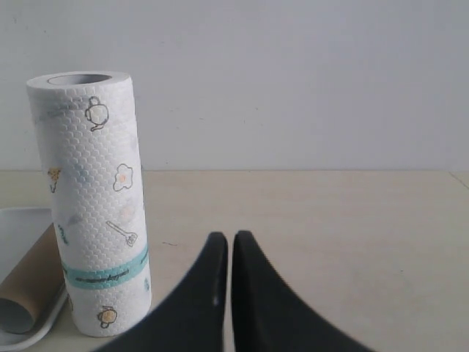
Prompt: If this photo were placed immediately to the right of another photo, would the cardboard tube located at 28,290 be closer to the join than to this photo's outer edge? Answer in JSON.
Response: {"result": "yes"}

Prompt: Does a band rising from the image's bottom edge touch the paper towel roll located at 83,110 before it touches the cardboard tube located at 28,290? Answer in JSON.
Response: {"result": "no"}

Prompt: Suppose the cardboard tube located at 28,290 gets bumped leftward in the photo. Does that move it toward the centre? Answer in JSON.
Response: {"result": "no"}

